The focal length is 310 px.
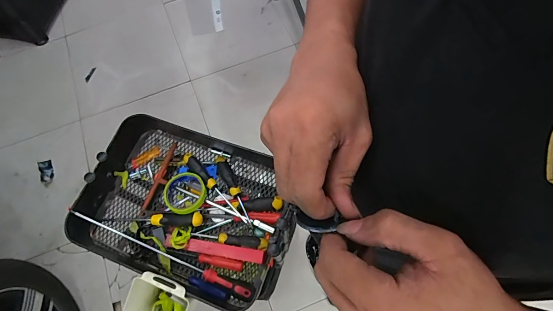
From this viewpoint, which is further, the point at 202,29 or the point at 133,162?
the point at 202,29

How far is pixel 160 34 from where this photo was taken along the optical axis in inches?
71.68

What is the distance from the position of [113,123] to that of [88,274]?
732 millimetres

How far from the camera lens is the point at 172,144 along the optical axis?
74.3cm

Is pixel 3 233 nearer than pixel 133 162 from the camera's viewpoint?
No

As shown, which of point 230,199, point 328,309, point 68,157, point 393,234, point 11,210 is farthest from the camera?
point 68,157

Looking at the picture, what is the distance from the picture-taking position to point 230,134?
61.86 inches

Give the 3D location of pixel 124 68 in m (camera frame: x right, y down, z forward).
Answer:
(-0.892, -0.511, 1.778)

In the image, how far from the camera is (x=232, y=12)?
170.6 centimetres

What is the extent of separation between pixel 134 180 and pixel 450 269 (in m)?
0.71

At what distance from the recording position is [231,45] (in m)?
1.74

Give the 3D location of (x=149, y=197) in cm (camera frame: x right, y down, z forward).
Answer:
(-28.9, 9.6, 70.3)

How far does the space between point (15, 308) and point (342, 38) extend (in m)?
1.26

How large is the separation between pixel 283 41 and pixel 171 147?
1.32 metres

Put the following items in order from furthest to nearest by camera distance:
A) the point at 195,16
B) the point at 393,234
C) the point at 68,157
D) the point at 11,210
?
the point at 68,157 → the point at 11,210 → the point at 195,16 → the point at 393,234

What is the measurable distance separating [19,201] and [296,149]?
1.74 meters

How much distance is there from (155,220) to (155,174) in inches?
4.51

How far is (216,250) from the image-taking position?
2.159 ft

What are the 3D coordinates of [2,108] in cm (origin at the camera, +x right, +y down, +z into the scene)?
(-154.7, -26.8, 169.3)

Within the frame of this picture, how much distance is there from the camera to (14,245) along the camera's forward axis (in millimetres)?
1330

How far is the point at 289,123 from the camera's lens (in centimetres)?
19.9

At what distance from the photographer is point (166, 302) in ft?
2.11

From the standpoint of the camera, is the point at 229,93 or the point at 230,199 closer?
the point at 230,199
